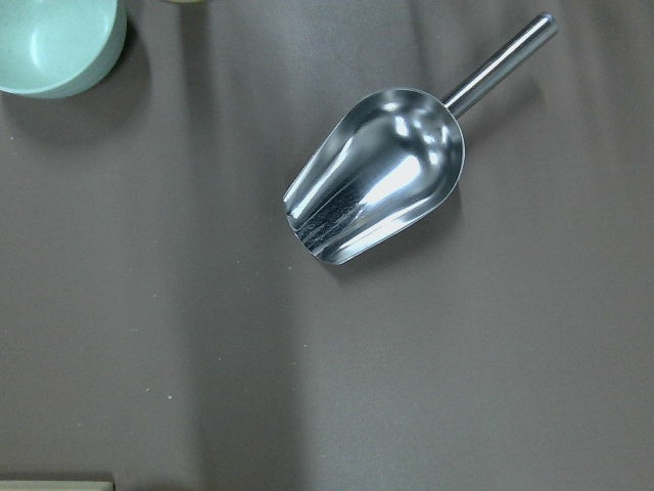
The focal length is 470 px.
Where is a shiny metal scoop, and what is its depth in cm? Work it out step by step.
Position in the image: (389, 163)
Endpoints: (306, 246), (522, 30)
Apparent span = sqrt((522 - 306)^2 + (246 - 30)^2) = 305 px
True span ≈ 21.8 cm
Depth = focal length * true span / apparent span = 470 * 21.8 / 305 = 33.6 cm
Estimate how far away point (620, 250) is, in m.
0.363
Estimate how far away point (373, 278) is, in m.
0.377
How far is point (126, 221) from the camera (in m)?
0.395
